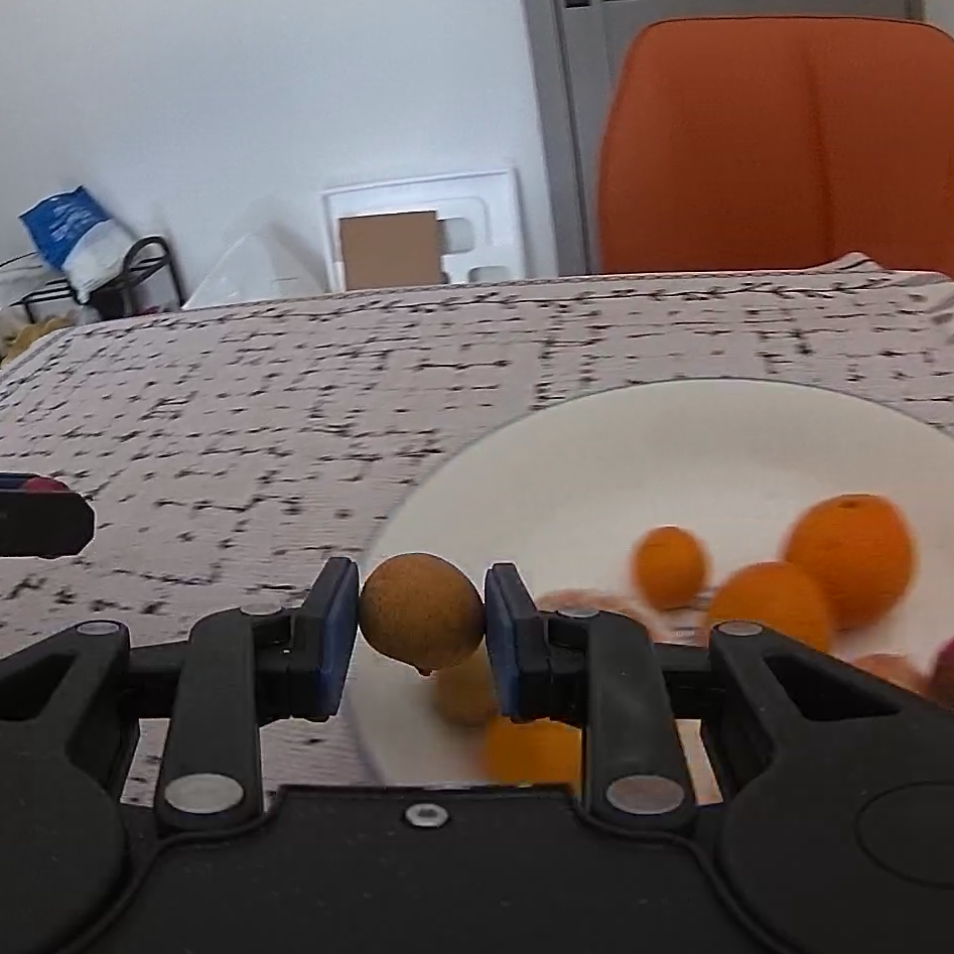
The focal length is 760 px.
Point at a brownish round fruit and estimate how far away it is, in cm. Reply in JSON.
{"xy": [418, 602], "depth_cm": 12.3}
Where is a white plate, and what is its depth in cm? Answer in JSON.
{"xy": [558, 494], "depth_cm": 25.3}
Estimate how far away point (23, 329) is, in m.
2.01
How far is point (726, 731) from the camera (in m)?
0.08
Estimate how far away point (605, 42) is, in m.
1.43
